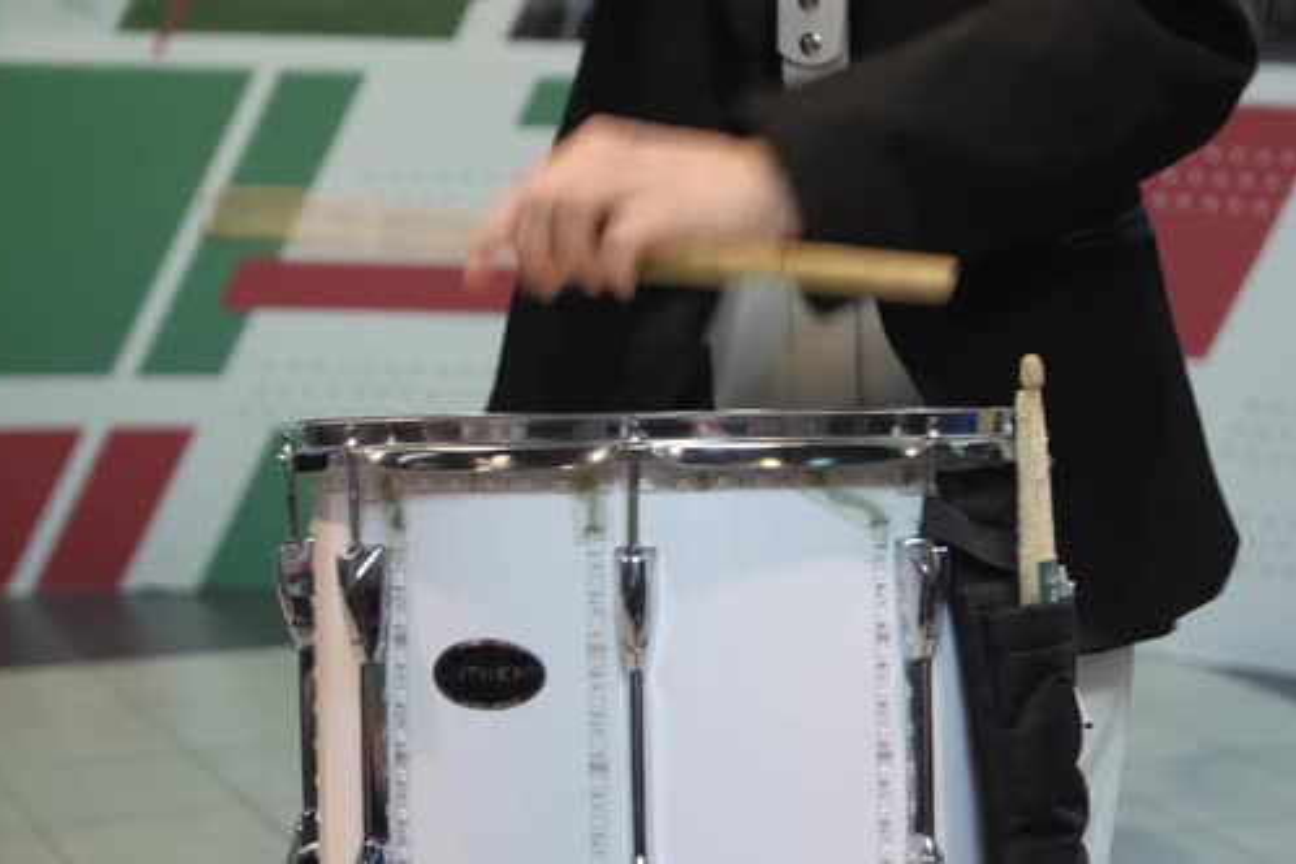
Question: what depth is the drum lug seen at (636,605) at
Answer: 155.8 cm

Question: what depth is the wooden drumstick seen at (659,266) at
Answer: 146.8 cm

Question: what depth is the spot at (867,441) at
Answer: 157.0 cm

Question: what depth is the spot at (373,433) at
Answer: 161.3 cm

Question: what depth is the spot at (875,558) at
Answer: 157.3 cm

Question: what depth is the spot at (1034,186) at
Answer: 150.9 cm

